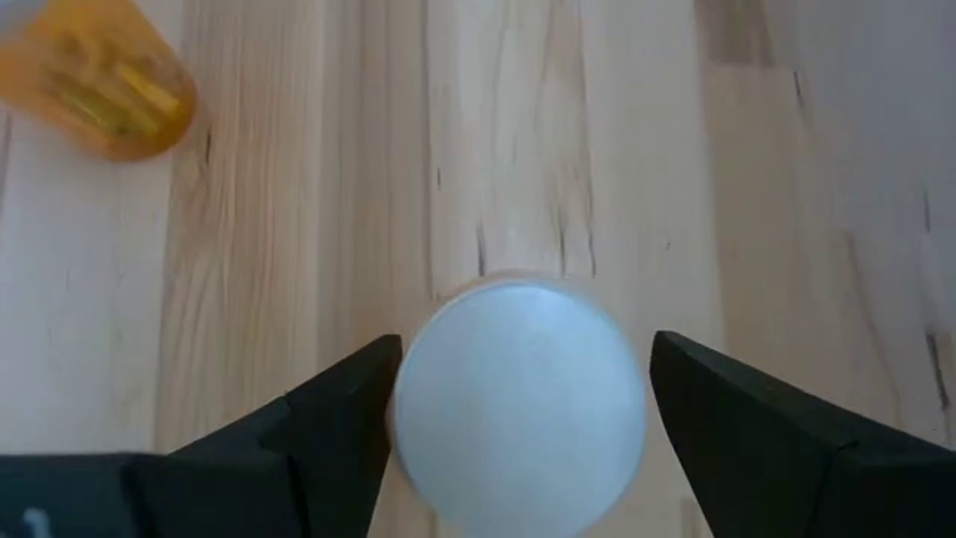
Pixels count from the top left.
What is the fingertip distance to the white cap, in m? about 0.026 m
